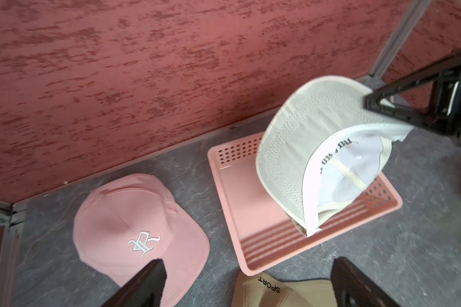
Which way and how far, on each of its three axes, should the hand travel to reach the pink basket @ (252, 269)?
1. 0.7 centimeters to the right, 20.2 centimeters down and 13.8 centimeters forward 2. 0.7 centimeters to the right, 20.2 centimeters up and 13.8 centimeters forward
-> 1
The pink cap @ (135, 221) closer than 50 centimeters to the fingertips?
1. Yes 2. No
-> 1
how far in front of the tool tip is the white cap @ (314, 158), along the approach
1. 10.0 centimeters 2. 16.8 centimeters 3. 5.9 centimeters
-> 2
Does the white cap @ (314, 158) appear on the right-hand side relative to the gripper?
1. Yes 2. No
-> 1
